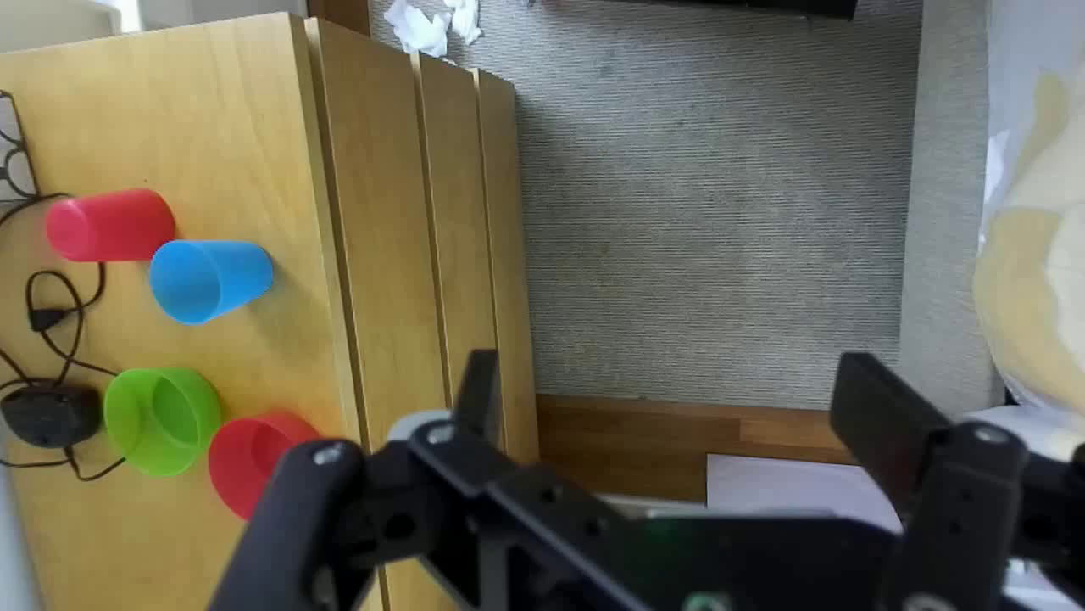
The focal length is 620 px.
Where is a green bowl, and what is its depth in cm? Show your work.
Pixel: (164, 414)
Edges: (105, 422), (220, 422)
Apparent span = 220 - 105 = 115 px
Physical span ≈ 12.4 cm
Distance from the camera = focal length × physical span / apparent span = 620 × 12.4 / 115 = 66.9 cm
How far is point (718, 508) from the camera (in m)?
1.16
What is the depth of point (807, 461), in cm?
131.6
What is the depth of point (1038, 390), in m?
0.69
